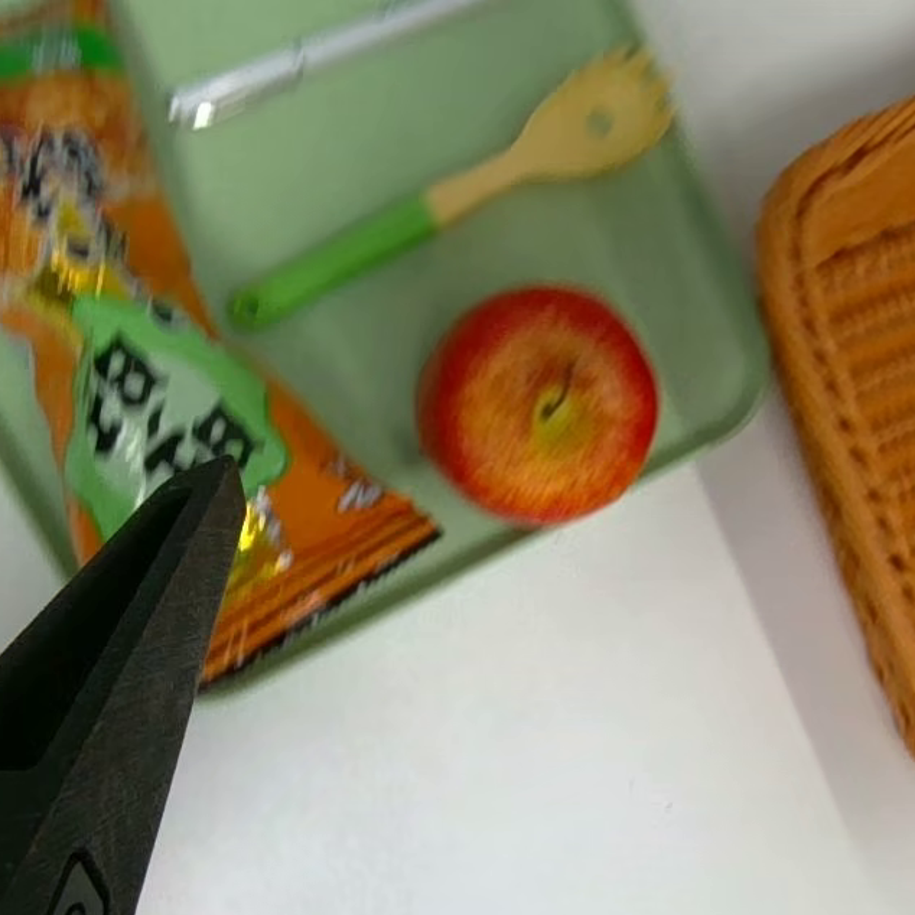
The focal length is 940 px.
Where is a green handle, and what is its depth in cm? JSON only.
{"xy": [391, 228], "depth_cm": 32.8}
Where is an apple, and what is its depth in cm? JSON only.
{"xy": [540, 387], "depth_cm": 28.7}
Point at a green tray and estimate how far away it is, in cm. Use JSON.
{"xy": [399, 117], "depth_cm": 33.5}
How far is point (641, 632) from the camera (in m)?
0.38
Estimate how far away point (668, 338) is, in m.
0.37
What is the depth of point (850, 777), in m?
0.41
